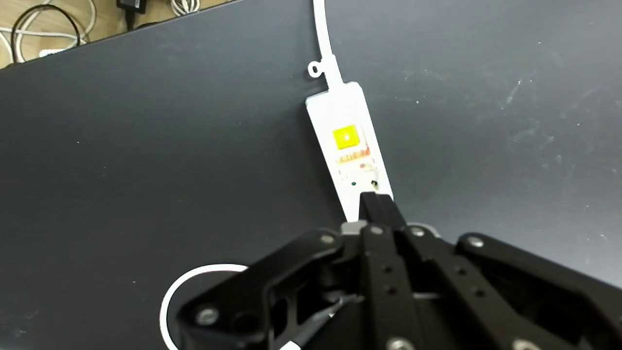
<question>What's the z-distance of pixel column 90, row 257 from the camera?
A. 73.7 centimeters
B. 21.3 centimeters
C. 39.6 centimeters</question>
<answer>C. 39.6 centimeters</answer>
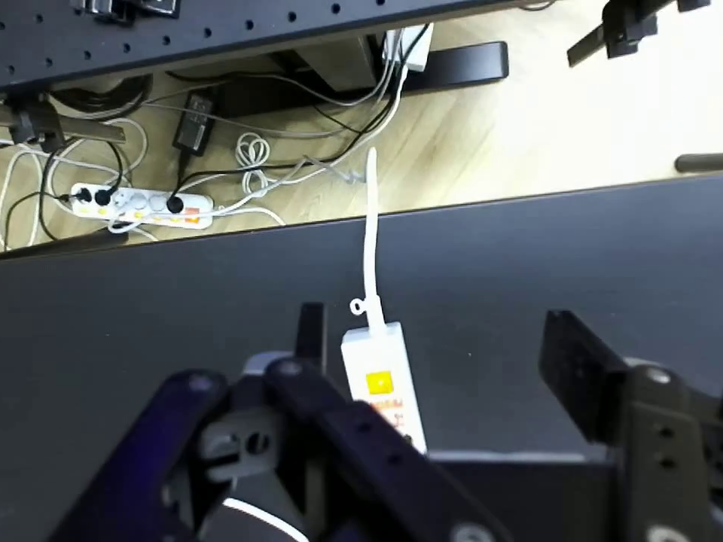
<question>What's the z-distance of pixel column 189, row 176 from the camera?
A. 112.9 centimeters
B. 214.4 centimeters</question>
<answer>A. 112.9 centimeters</answer>
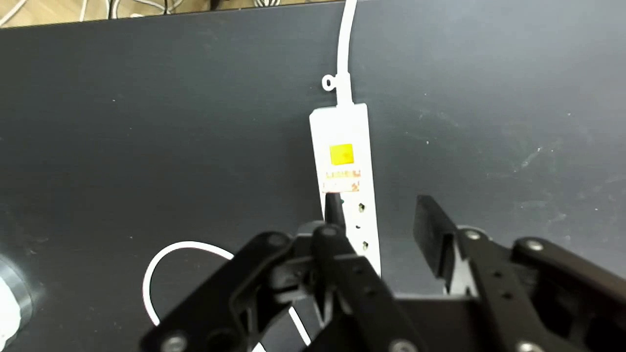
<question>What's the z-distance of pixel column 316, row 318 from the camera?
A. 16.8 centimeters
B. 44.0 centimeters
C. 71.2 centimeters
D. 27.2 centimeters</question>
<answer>B. 44.0 centimeters</answer>
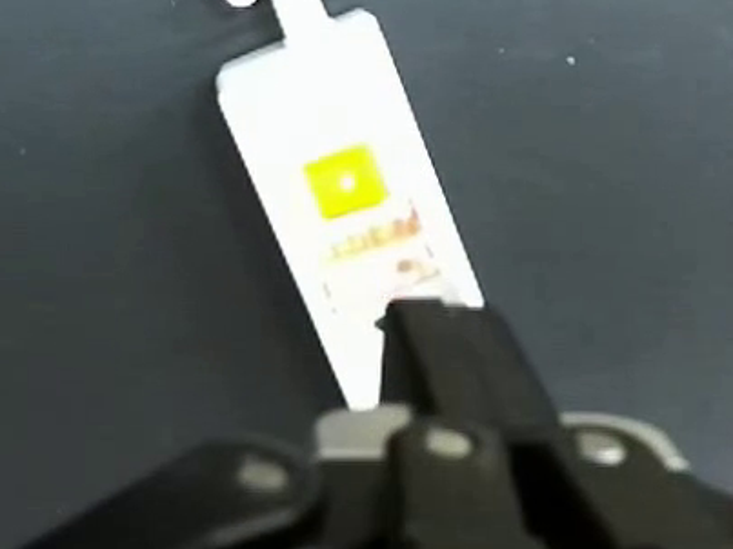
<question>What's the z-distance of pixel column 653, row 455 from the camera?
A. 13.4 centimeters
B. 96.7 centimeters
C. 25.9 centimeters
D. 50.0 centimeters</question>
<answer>A. 13.4 centimeters</answer>
